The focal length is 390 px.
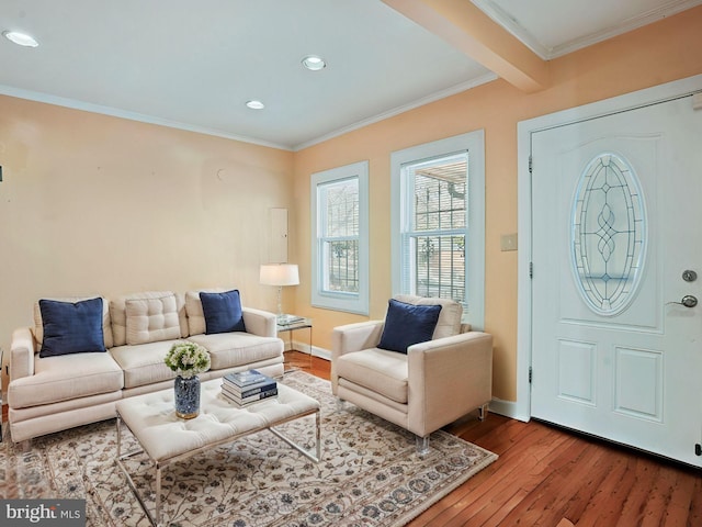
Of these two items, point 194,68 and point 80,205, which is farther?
point 80,205

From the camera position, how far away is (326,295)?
4.62 m

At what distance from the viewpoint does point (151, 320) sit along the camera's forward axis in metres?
3.53

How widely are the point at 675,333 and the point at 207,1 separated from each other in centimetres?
321

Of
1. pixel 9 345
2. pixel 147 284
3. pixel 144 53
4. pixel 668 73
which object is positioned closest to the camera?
pixel 668 73

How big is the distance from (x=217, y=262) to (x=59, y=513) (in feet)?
9.41

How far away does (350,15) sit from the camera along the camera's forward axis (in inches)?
89.0

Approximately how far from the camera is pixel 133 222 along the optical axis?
3820mm

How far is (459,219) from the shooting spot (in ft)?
11.0

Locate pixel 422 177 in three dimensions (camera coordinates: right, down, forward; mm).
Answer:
(664, -795, 3633)

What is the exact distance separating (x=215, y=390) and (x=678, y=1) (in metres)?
3.48

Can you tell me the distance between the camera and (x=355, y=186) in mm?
4332

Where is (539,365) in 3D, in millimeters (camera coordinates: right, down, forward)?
(1353, 730, 2828)

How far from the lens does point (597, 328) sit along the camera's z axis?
2.57 meters

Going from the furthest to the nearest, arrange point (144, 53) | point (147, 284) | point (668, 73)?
point (147, 284) > point (144, 53) > point (668, 73)

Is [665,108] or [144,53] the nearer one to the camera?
[665,108]

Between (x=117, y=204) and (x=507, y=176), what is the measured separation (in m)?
3.48

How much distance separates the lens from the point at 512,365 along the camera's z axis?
2.96 meters

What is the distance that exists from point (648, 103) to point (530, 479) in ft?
7.46

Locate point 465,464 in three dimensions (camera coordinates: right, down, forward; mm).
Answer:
(670, 1177, 2301)

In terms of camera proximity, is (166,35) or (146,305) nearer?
(166,35)

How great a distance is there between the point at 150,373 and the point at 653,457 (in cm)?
336

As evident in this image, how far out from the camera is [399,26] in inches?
93.6
